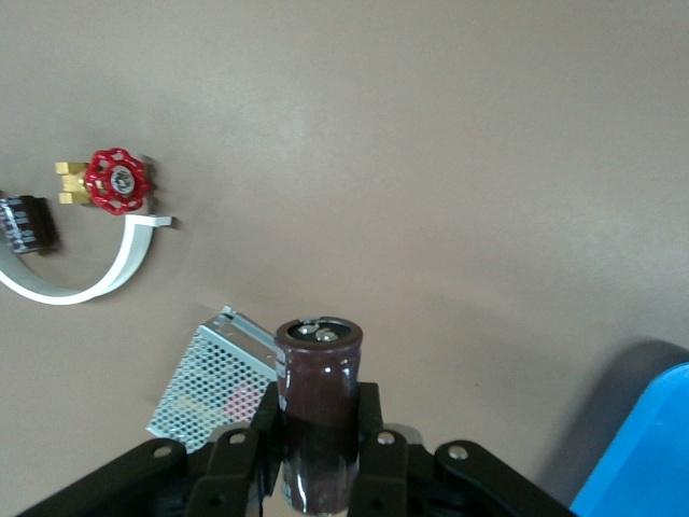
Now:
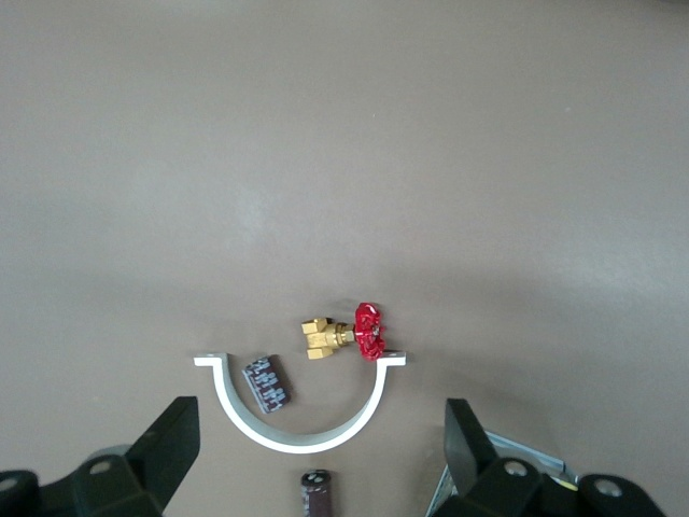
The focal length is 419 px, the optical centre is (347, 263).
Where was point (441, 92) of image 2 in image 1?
out of view
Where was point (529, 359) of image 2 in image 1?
[303, 250]
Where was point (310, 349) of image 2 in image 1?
[62, 192]
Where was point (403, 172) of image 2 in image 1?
[193, 1]
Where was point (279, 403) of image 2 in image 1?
[23, 245]
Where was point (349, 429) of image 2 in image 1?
[94, 286]
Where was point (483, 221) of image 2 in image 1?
[276, 77]
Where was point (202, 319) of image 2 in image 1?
out of view
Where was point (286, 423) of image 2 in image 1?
[50, 273]
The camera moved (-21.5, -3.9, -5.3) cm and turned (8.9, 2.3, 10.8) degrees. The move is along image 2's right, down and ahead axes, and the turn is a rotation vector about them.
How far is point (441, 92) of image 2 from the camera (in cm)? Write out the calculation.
Match in image 1: out of view, so can't triangulate
Estimated depth ≈ 38.6 cm
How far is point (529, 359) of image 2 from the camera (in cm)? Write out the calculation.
Match in image 1: (303, 250)
Lens distortion: small
Corrected for the turn = (303, 250) rotated by (-8.9, -2.3, -10.8) degrees = (290, 325)
Parallax in x = 290 − 529 = -239 px
Pixels from centre = 290 − 347 = -57 px
Depth = (focal length × move right − pixels from centre × move ahead) / parallax = (419 × (-21.5) − (-57) × (-5.3)) / (-239) = (-9008.5 − 302.1) / (-239) = -9310.6 / (-239) = 39.0 cm
